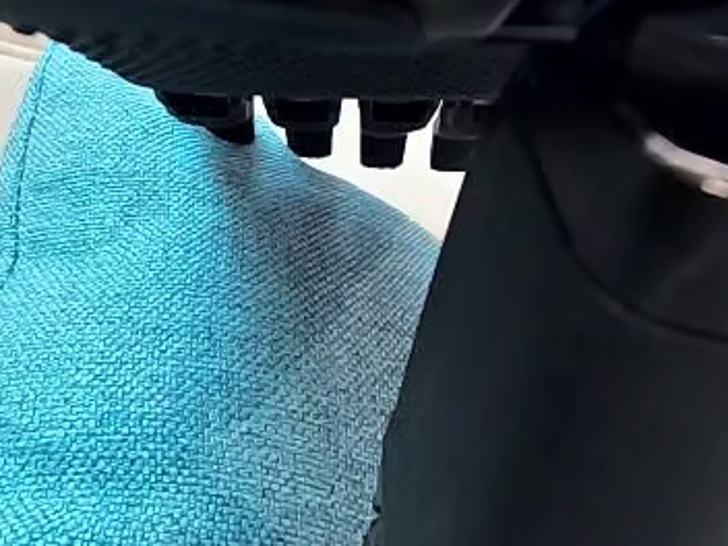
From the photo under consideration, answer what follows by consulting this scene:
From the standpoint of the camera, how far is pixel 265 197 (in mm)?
135

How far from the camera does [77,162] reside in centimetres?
13.3

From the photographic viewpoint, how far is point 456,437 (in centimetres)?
6.2

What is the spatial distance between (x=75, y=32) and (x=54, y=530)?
7.1 centimetres

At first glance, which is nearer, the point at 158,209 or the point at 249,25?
the point at 249,25

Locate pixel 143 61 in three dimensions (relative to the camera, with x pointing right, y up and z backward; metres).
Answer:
(-0.024, 0.023, -0.066)

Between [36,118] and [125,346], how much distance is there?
0.067 m

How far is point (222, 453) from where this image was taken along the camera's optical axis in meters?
0.101

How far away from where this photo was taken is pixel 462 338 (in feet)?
0.199

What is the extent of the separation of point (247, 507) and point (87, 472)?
25 millimetres

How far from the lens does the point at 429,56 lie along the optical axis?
0.061m

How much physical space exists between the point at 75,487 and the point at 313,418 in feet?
0.124

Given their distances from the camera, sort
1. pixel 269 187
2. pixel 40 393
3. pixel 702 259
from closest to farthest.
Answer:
pixel 702 259 → pixel 40 393 → pixel 269 187

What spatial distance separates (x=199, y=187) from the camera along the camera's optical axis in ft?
0.436

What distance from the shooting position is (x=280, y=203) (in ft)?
0.443

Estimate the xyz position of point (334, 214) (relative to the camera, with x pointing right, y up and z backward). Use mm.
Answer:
(-7, 13, -138)

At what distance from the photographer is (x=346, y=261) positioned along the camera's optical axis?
0.131 m

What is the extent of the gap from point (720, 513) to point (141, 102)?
0.136m

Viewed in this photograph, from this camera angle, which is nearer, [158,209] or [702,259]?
[702,259]

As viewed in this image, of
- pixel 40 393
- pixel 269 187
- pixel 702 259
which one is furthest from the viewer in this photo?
pixel 269 187

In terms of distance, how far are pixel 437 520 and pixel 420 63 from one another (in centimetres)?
4.8

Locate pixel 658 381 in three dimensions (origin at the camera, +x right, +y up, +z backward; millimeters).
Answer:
(23, -9, -49)

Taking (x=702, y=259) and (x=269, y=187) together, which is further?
(x=269, y=187)
